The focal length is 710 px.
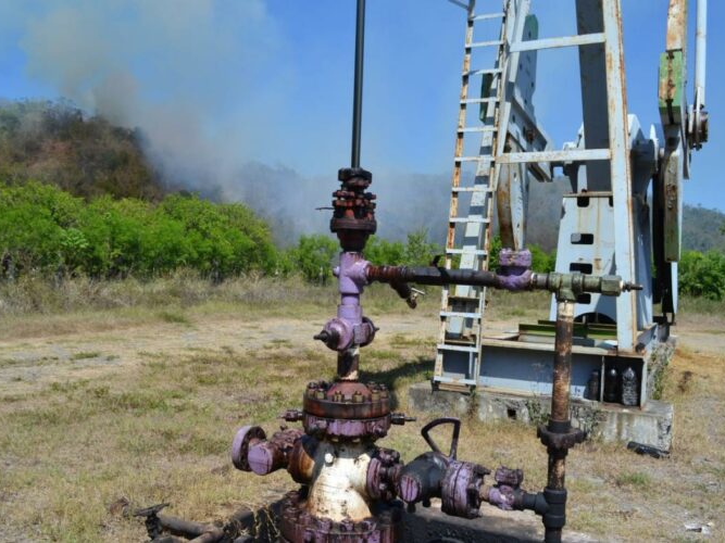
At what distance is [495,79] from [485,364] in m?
2.59

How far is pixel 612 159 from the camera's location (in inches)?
231

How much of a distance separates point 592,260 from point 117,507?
5082 millimetres

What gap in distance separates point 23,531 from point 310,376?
5.22 metres

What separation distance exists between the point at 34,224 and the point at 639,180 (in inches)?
518

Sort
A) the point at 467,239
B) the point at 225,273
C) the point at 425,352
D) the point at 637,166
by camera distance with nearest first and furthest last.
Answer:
the point at 467,239
the point at 637,166
the point at 425,352
the point at 225,273

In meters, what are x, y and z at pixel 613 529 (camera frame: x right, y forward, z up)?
(1.40, 3.99, -1.44)

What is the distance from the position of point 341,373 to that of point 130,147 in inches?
1849

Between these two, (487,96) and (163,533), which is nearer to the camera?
(163,533)

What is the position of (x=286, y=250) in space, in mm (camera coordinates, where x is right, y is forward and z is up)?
(-2713, 25293, 754)

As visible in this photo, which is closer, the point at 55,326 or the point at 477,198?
the point at 477,198

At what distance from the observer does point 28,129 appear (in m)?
45.8

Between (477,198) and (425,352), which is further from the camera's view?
(425,352)

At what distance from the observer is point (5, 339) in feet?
36.6

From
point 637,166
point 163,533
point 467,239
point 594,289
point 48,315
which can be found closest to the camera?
point 594,289

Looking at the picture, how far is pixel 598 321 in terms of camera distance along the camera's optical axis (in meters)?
7.84

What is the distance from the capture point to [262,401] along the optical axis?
7209mm

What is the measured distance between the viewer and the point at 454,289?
20.9ft

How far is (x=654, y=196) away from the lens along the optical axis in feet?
25.5

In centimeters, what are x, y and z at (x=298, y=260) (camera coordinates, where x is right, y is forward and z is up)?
(-214, 2372, 38)

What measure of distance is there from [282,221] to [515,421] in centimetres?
4450

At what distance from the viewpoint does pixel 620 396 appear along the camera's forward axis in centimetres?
589

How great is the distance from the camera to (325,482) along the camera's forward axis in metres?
2.70
